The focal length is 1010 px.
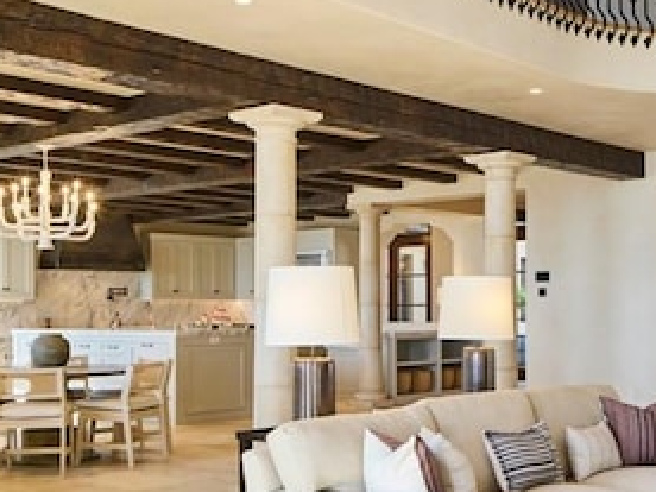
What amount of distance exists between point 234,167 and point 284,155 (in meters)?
3.37

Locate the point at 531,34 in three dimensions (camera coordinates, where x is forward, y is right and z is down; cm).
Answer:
(606, 122, -125)

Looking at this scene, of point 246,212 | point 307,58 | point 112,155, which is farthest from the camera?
point 246,212

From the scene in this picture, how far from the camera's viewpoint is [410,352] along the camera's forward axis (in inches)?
530

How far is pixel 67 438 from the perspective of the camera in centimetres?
765

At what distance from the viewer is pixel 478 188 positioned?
35.6 feet

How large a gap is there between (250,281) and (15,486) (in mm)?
9102

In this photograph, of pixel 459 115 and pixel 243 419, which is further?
pixel 243 419

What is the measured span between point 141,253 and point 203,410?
14.2 feet

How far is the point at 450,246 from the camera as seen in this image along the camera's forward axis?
1501cm

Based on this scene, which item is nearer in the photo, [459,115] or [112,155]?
[459,115]

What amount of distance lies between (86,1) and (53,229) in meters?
4.68

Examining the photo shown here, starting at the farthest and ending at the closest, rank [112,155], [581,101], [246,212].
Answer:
[246,212] > [112,155] > [581,101]

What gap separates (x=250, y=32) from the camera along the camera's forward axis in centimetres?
537

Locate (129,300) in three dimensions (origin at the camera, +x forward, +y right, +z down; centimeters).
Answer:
(1458, -279, 80)

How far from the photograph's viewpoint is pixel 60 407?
290 inches

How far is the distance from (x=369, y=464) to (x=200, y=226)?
11942 millimetres

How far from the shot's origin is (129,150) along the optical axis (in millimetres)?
9001

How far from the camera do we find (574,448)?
4636 millimetres

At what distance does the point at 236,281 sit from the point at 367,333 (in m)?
4.01

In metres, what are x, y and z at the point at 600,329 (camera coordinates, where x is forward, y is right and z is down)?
(9.41, 2.60, 0.79)

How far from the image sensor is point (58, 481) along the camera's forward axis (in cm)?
701
